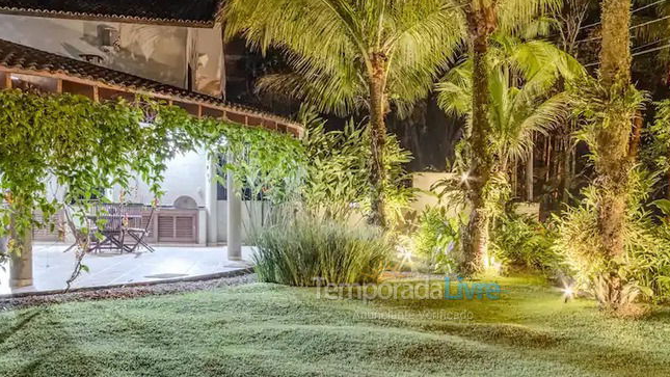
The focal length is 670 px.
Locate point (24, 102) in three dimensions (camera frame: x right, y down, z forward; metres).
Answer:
(-3.08, -0.84, 7.25)

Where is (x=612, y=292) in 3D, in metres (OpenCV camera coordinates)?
(3.28, 1.23, 7.59)

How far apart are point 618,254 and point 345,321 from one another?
131 inches

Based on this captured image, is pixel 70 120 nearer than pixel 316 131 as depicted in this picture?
Yes

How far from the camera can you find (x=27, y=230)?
25.0 ft

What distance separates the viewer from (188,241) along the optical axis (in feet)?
54.5

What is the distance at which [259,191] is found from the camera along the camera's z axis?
10.8 meters

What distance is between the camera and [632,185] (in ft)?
25.4

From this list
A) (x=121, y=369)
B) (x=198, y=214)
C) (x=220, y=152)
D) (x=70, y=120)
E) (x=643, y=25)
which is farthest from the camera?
(x=643, y=25)

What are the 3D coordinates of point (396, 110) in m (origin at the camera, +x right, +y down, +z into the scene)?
(2.20, -2.69, 23.67)

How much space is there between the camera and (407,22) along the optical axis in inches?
430

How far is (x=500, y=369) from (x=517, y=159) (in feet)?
46.9

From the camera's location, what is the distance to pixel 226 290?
9197 mm

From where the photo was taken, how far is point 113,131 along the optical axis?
25.9 ft

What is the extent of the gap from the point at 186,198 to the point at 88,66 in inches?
280

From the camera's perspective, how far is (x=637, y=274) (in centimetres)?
785

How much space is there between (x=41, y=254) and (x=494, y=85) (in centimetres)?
945

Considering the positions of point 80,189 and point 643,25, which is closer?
point 80,189

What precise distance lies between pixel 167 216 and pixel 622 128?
1160 centimetres

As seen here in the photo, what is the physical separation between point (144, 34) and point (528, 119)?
9.24m

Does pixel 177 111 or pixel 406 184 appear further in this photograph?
pixel 406 184

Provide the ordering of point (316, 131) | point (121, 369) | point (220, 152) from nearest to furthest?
point (121, 369) → point (220, 152) → point (316, 131)

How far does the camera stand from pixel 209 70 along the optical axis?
1776 centimetres
